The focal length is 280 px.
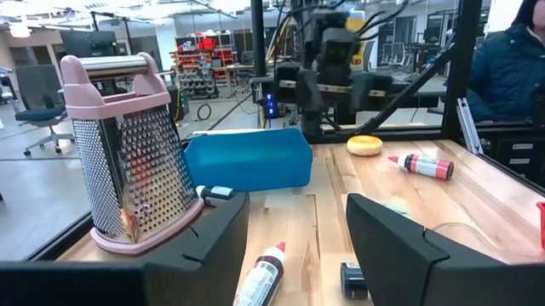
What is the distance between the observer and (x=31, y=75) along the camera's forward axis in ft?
11.32

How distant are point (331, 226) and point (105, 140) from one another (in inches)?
12.57

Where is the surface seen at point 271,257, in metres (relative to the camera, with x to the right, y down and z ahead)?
(-0.004, 0.114, 0.308)

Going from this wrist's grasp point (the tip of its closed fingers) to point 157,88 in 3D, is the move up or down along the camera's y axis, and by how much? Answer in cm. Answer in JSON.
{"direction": "up", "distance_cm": 11.3}

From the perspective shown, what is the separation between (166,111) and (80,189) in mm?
2726

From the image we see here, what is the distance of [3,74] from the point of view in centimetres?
369.1

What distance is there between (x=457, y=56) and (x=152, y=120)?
0.68 metres

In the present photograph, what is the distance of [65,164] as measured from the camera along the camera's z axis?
3128 mm

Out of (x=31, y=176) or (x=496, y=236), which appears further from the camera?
(x=31, y=176)

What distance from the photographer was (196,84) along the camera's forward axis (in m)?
5.04

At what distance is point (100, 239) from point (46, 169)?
138.37 inches

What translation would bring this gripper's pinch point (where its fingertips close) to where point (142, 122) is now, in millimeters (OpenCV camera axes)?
(-180, -61, 243)

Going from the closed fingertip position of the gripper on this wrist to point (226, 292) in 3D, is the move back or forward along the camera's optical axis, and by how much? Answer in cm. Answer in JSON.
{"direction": "back", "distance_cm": 3.5}

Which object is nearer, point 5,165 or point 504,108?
point 504,108

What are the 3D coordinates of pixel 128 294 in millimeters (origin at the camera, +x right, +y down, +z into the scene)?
(-19, 18, 36)

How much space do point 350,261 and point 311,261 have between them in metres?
0.05

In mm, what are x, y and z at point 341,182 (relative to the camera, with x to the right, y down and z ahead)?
(130, 52, 535)

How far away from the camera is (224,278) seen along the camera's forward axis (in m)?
0.07

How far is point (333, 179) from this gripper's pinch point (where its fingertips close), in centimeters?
45.3

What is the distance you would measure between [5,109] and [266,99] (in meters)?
5.22

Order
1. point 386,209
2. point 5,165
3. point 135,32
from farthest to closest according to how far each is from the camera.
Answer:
point 135,32, point 5,165, point 386,209

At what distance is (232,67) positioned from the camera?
191.51 inches

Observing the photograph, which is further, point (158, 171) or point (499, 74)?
point (499, 74)

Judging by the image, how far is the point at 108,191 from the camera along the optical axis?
0.34 m

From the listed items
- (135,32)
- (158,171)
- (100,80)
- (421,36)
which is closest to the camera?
(100,80)

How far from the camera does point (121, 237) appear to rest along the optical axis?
360 mm

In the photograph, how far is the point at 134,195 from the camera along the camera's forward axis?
35.3 cm
